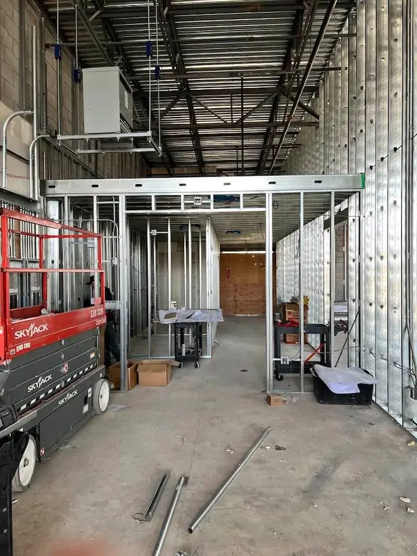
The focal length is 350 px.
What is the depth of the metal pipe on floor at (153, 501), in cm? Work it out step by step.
Endpoints: (170, 472), (135, 520)
Actual size ≈ 45.4 cm
Apparent size = √((170 − 135)² + (520 − 472)²) = 59 px
Distance = focal length × actual size ÷ apparent size = 350 × 45.4 ÷ 59 = 269.3 cm
